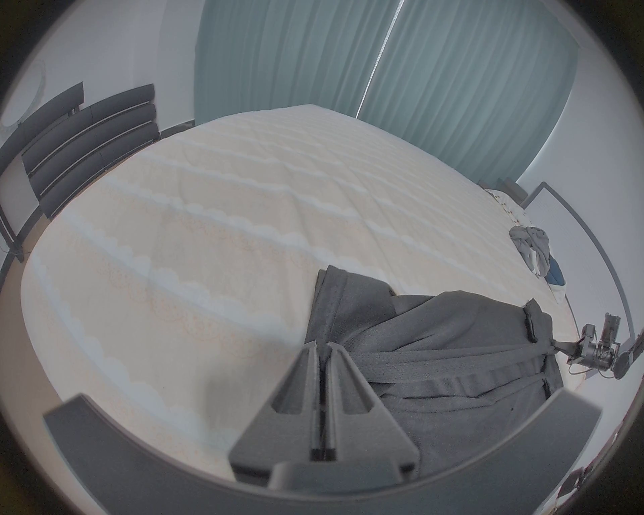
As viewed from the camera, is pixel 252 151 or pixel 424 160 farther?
pixel 424 160

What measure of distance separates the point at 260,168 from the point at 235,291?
0.20 m

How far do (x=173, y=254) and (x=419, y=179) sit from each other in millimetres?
536

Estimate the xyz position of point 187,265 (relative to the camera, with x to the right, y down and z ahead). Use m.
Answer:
(-0.104, 0.006, 0.116)

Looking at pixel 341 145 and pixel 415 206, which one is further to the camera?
pixel 341 145

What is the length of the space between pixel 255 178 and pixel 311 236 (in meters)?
0.12

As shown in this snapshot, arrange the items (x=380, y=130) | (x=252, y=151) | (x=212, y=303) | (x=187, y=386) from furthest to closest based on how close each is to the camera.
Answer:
1. (x=380, y=130)
2. (x=252, y=151)
3. (x=212, y=303)
4. (x=187, y=386)

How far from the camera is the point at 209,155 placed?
0.23 meters

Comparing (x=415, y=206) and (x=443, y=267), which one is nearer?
(x=443, y=267)

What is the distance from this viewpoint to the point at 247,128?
0.34 meters

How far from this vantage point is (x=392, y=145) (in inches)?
25.25

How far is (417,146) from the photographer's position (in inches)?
47.36

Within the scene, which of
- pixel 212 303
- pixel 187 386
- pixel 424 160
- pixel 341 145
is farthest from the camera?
pixel 424 160

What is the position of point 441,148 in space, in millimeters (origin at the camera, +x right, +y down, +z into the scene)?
(1041, -946, 1151)

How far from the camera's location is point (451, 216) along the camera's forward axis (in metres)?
0.33

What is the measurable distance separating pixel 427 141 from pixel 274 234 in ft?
5.48

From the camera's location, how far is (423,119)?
1.03 m

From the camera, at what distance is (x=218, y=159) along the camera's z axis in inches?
8.88

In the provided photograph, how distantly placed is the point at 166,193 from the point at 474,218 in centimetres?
67.6

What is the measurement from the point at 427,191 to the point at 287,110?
641mm

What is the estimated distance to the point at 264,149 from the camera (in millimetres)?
281

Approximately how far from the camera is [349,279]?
13.7 centimetres

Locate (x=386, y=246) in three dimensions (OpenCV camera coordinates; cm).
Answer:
(7.8, -1.3, 19.6)
